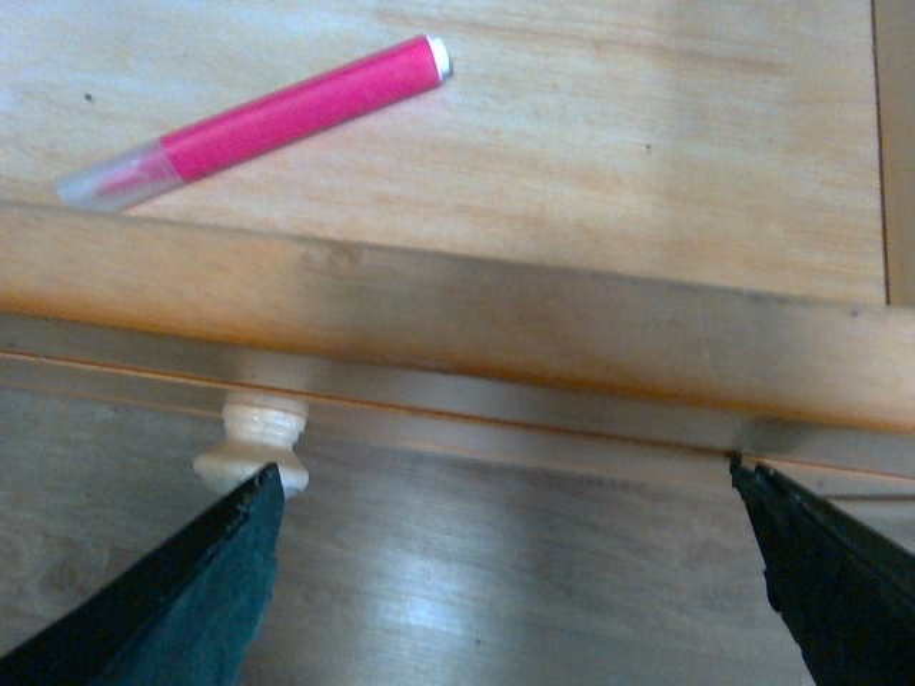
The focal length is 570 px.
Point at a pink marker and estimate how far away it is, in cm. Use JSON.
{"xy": [411, 67], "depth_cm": 18.4}
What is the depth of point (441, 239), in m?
0.174
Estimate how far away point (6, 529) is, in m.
0.440
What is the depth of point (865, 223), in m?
0.173
